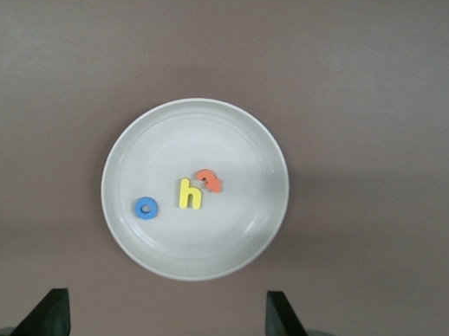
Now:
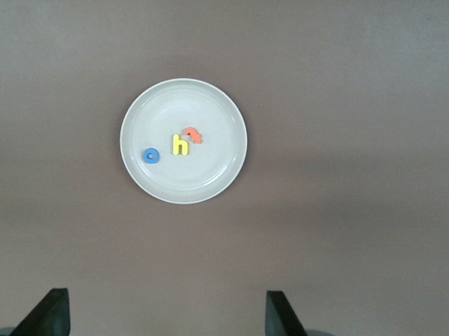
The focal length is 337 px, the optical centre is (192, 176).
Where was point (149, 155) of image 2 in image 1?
[143, 207]
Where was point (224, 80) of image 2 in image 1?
[257, 103]
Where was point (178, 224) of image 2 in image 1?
[182, 305]
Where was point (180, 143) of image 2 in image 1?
[191, 191]
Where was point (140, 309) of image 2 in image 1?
out of view
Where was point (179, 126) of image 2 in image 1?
[190, 166]
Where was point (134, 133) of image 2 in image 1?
[123, 176]
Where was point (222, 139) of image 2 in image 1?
[250, 187]
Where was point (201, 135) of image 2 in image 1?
[221, 181]
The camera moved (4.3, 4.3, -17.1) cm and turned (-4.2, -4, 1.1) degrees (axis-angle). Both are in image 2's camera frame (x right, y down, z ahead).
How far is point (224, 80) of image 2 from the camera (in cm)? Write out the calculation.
In image 1: (257, 103)
Lens distortion: small
Without the rotation = (257, 103) rotated by (4.2, 4, -1.1) degrees = (282, 74)
Parallax in x = 282 - 224 = 58 px
Pixels from centre = 282 - 192 = 90 px
Depth = (focal length * move right - pixels from centre * move ahead) / parallax = (337 * 4.3 - 90 * (-17.1)) / 58 = (1449.1 - (-1539)) / 58 = 2988.1 / 58 = 51.5 cm
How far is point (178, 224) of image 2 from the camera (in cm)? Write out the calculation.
In image 1: (182, 305)
Lens distortion: small
Without the rotation = (182, 305) rotated by (4.2, 4, -1.1) degrees = (208, 277)
Parallax in y = 277 - 224 = 53 px
Pixels from centre = 277 - 176 = 101 px
Depth = (focal length * move down - pixels from centre * move ahead) / parallax = (337 * 4.3 - 101 * (-17.1)) / 53 = (1449.1 - (-1727.1)) / 53 = 3176.2 / 53 = 59.9 cm
